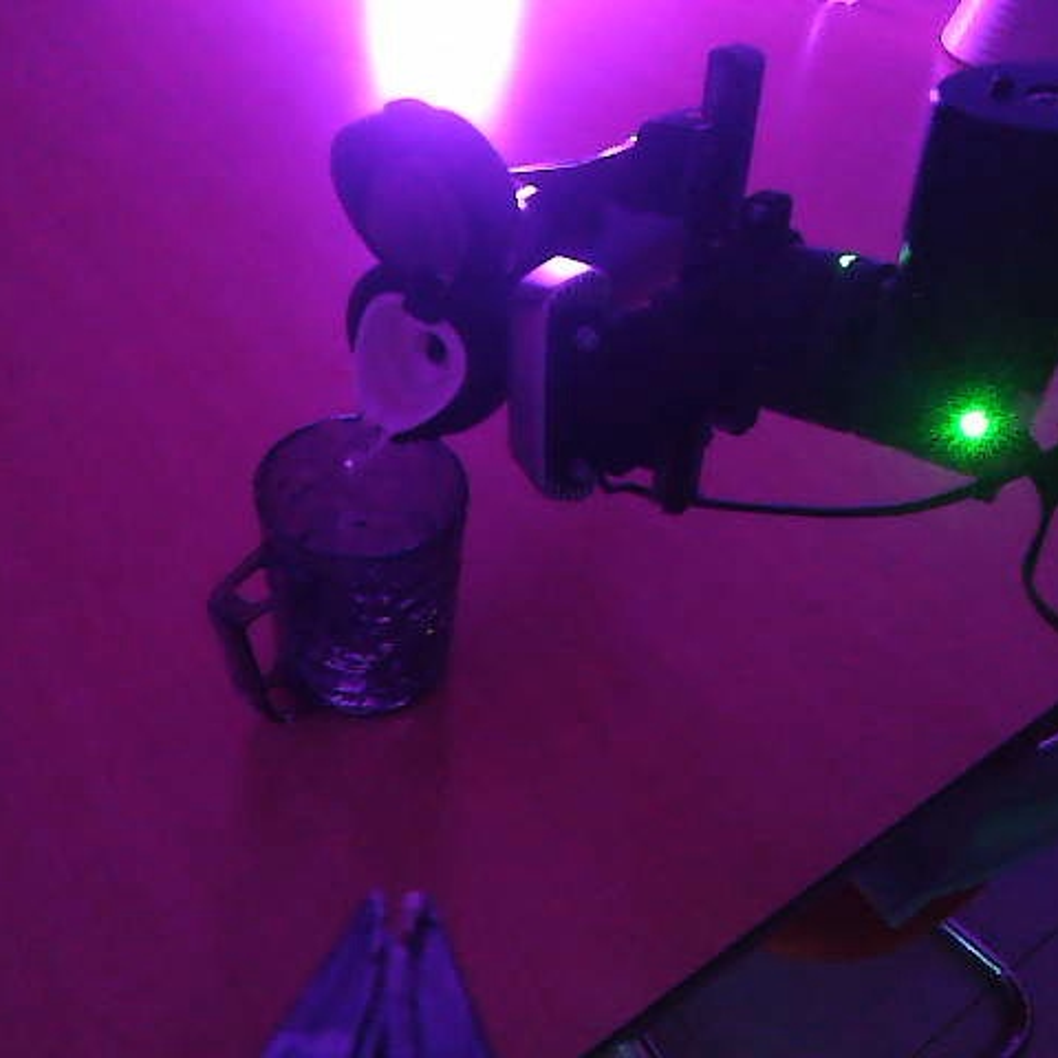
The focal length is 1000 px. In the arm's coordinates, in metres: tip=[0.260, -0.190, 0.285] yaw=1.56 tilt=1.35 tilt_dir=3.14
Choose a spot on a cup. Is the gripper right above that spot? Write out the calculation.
Cup: pixel (362, 512)
Going straight down, the gripper lands: below the image
Error right in the image ≈ -0.049 m
Error up in the image ≈ 0.267 m
Image right, in the arm's axes = (cos(yaw), sin(yaw)) = (cos(1.56), sin(1.56)) = (0.011, 1.000)
Image up, in the arm's axes = (-sin(yaw), cos(yaw)) = (-1.000, 0.011)
Move = error right × image right + error up × image up = -0.049 × (0.011, 1.000) + 0.267 × (-1.000, 0.011) = (-0.268, -0.046) m
New position = tip + move = (0.260, -0.190) + (-0.268, -0.046) = (-0.008, -0.236) m
Distance to move = √((-0.268)² + (-0.046)²) = 0.272 m
Lined up (within 0.02 m)? 0.272 ≥ 0.02, so no
